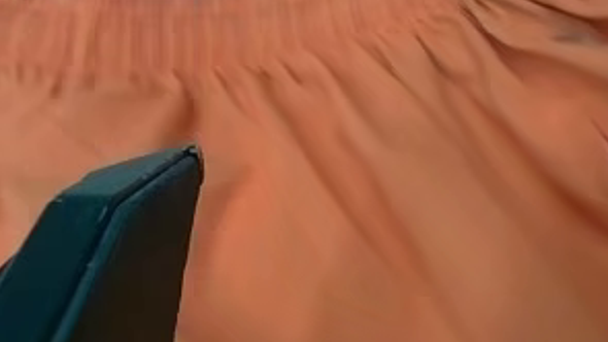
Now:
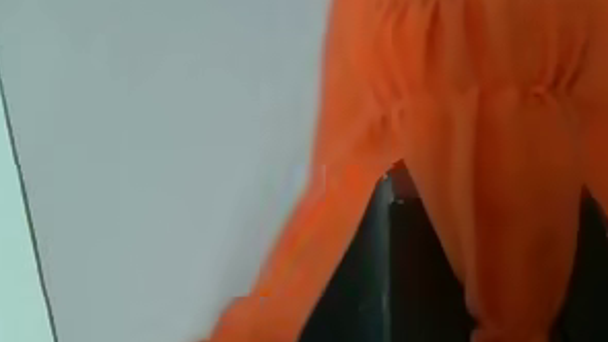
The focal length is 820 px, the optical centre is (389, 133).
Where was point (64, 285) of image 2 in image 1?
out of view
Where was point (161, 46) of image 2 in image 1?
out of view
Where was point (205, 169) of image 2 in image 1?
out of view
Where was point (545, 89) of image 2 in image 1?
moved
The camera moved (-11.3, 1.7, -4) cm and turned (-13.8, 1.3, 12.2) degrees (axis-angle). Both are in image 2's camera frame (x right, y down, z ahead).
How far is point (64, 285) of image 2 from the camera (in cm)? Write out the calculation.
Match in image 1: out of view, so can't triangulate
Depth by eye ~ 30.8 cm
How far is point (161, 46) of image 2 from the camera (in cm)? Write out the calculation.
Match in image 1: out of view, so can't triangulate
Depth by eye ~ 31.8 cm
